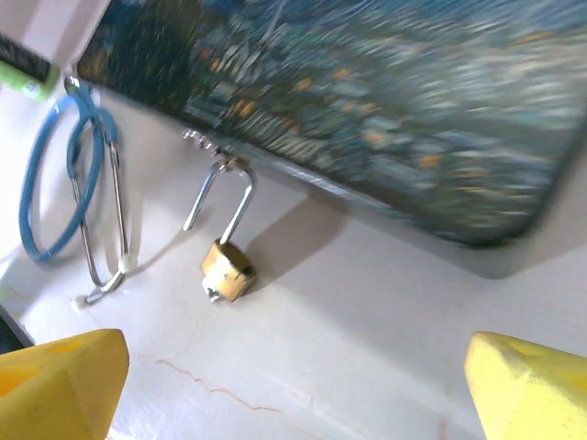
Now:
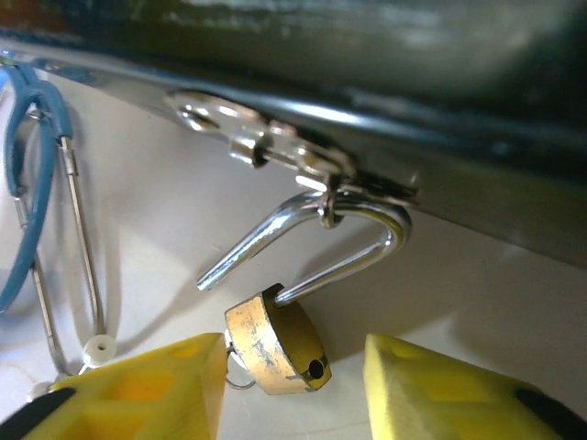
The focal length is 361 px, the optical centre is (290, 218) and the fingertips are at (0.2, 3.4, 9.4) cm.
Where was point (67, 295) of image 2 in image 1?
[102, 243]
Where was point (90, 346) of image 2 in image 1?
[123, 259]
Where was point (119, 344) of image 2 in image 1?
[137, 266]
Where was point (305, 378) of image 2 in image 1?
[243, 273]
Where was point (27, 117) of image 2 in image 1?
[85, 129]
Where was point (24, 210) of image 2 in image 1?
[77, 188]
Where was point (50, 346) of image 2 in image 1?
[90, 270]
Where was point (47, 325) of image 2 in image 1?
[89, 258]
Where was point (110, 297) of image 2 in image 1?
[133, 240]
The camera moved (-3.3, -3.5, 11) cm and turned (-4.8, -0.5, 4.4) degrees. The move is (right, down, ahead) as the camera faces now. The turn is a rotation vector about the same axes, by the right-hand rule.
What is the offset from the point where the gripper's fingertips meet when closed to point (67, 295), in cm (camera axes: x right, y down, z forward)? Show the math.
In image 1: (102, 243)
Lens distortion: small
With the camera's turn undone = (102, 243) rotated by (4.8, 0.5, -4.4) degrees = (108, 227)
Shift in y = 227 - 295 = -68 px
Pixels from centre = 227 - 218 = 9 px
Depth = (focal length · move down - pixels from centre · move ahead) / shift = (361 · (-3.5) - 9 · 11) / (-68) = (-1263.5 - 99) / (-68) = -1362.5 / (-68) = 20.0 cm
Right of the camera = (x - centre x) · depth / focal length = (67 - 290) · 20.0 / 361 = -12.4 cm
Down from the camera = (y - centre y) · depth / focal length = (295 - 218) · 20.0 / 361 = 4.3 cm
From the fingertips = (right, down, depth) - fingertips = (-12.4, 4.3, 20.0) - (0.2, 3.4, 9.4) = (-12.6, 0.9, 10.6) cm
Would the fingertips close on that exact spot? no
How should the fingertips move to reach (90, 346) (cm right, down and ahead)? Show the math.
In image 1: (123, 259)
Lens distortion: small
With the camera's turn undone = (123, 259) rotated by (4.8, 0.5, -4.4) degrees = (130, 241)
Shift in y = 241 - 346 = -105 px
Pixels from centre = 241 - 218 = 23 px
Depth = (focal length · move down - pixels from centre · move ahead) / shift = (361 · (-3.5) - 23 · 11) / (-105) = (-1263.5 - 253) / (-105) = -1516.5 / (-105) = 14.4 cm
Right of the camera ≈ -8.1 cm
Down from the camera ≈ 5.2 cm
From the fingertips = (right, down, depth) - fingertips = (-8.1, 5.2, 14.4) - (0.2, 3.4, 9.4) = (-8.3, 1.8, 5.0) cm
Would the fingertips close on that exact spot? no
